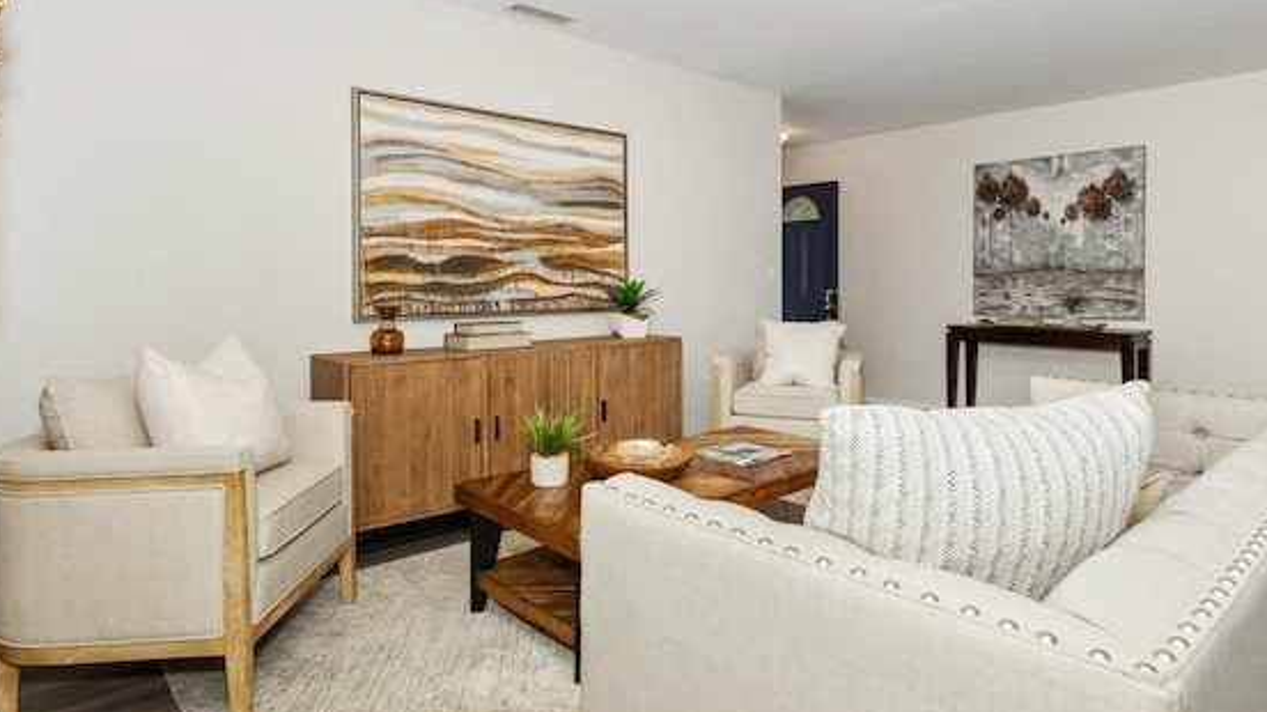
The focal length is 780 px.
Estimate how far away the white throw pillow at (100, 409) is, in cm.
200.7
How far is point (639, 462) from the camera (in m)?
2.475
